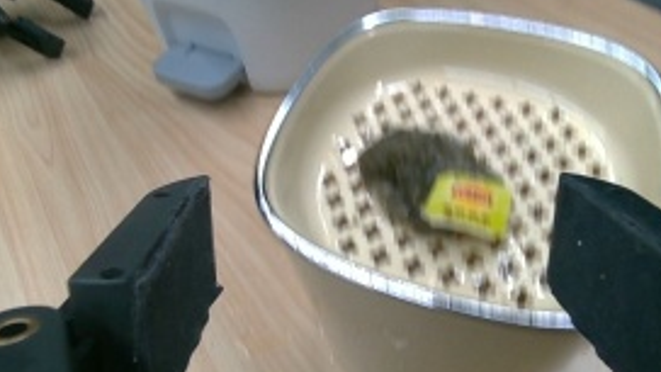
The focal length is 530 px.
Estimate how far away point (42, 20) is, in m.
0.512
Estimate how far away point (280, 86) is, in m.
0.404
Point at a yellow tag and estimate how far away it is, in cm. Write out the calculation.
Location: (467, 205)
Edges: (429, 194), (509, 213)
Size in pixels = √((509 − 429)² + (213 − 194)²) = 82 px
Physical size ≈ 2.9 cm
Depth = focal length × physical size / size in pixels = 530 × 2.9 / 82 = 18.7 cm
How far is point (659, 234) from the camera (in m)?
0.074
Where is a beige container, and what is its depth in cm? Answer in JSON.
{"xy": [450, 331], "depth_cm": 16.3}
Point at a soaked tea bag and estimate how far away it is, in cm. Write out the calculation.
Location: (438, 190)
Edges: (360, 170), (509, 193)
Size in pixels = √((509 − 360)² + (193 − 170)²) = 151 px
Physical size ≈ 5.9 cm
Depth = focal length × physical size / size in pixels = 530 × 5.9 / 151 = 20.7 cm
